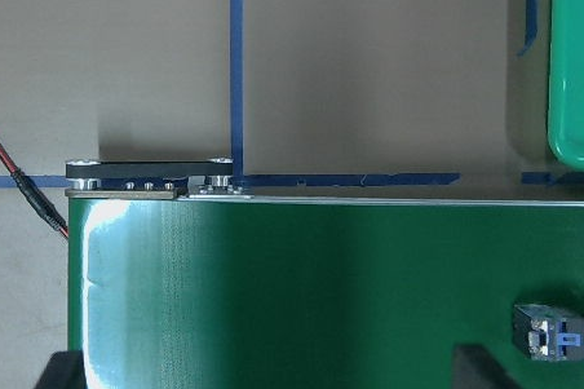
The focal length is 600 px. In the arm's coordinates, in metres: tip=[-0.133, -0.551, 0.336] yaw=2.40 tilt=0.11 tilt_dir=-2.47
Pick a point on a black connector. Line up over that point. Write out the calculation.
Black connector: at (39, 202)
Going straight down, the gripper lands at: (231, 224)
Offset right in the picture ≈ -0.157 m
Offset up in the picture ≈ 0.013 m
Picture right, in the arm's axes = (cos(yaw), sin(yaw)) = (cos(2.40), sin(2.40)) = (-0.737, 0.675)
Picture up, in the arm's axes = (-sin(yaw), cos(yaw)) = (-0.675, -0.737)
Move = offset right × picture right + offset up × picture up = -0.157 × (-0.737, 0.675) + 0.013 × (-0.675, -0.737) = (0.107, -0.116) m
Target = tip + move = (-0.133, -0.551) + (0.107, -0.116) = (-0.026, -0.667) m
Distance to move = √(0.107² + (-0.116)²) = 0.158 m
Lined up already (within 0.02 m)? 0.158 ≥ 0.02, so no
